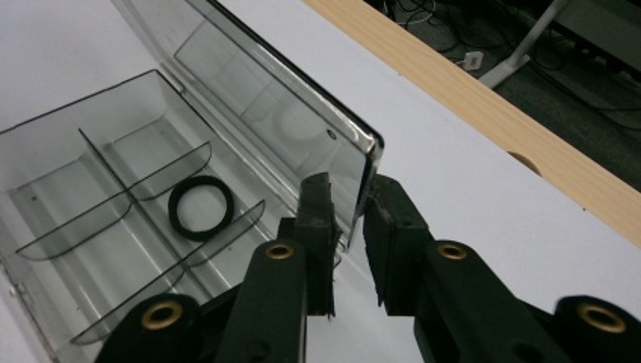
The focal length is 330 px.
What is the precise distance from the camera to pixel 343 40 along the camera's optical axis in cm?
34.6

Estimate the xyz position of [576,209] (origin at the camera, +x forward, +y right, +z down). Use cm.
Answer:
(27.2, 21.5, 2.4)

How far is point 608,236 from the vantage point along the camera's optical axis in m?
0.263

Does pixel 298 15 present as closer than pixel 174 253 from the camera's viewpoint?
No

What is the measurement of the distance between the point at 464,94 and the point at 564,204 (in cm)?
15.4

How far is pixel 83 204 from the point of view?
0.213m

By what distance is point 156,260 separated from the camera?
0.203 m

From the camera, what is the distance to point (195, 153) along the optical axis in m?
0.222

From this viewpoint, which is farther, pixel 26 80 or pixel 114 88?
pixel 26 80

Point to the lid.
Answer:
[366,161]

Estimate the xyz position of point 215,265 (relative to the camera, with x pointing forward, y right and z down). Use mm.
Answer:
(207, -66, 53)

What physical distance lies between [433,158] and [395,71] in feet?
0.350

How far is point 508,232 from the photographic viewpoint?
25.3cm

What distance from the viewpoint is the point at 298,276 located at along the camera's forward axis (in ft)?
0.208

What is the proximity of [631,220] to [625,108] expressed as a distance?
1571 mm

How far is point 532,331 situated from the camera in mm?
50

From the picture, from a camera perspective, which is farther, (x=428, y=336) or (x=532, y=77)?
(x=532, y=77)

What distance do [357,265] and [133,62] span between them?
0.840ft
